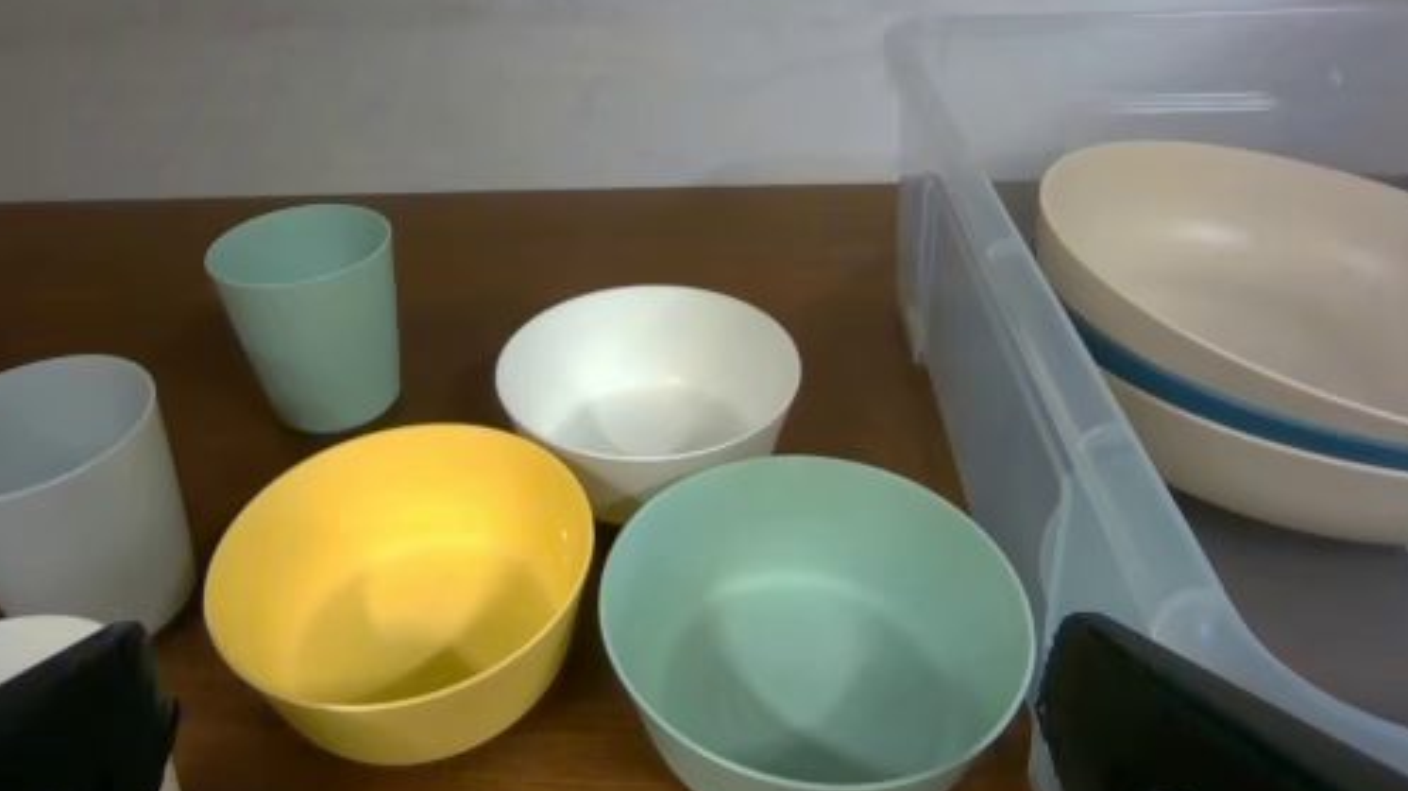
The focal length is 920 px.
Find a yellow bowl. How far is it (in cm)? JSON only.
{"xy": [400, 557], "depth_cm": 31.2}
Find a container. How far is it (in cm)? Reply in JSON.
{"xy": [1369, 89], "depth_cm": 41.7}
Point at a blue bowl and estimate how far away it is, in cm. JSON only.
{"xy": [1188, 395], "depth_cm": 29.5}
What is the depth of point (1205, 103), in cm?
42.5
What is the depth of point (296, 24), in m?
0.588
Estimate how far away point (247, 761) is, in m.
0.278
